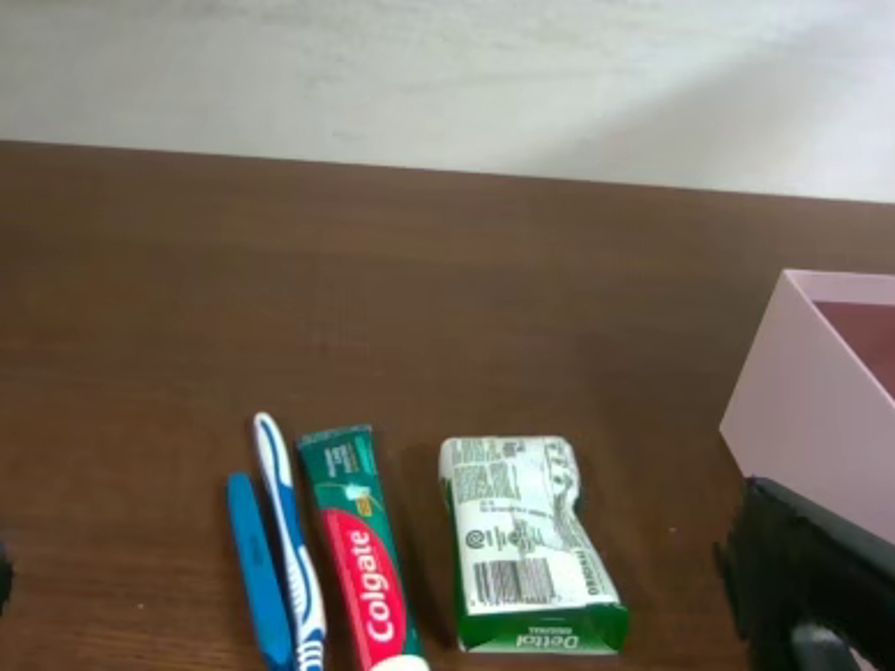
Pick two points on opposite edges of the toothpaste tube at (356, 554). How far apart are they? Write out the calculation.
Physical span ≈ 2.2 cm
Edge pixels: (335, 560), (393, 546)
Apparent span = √((393 − 335)² + (560 − 546)²) = 60 px
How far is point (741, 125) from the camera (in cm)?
60.0
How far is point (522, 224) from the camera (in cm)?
55.3
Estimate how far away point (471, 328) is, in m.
0.433
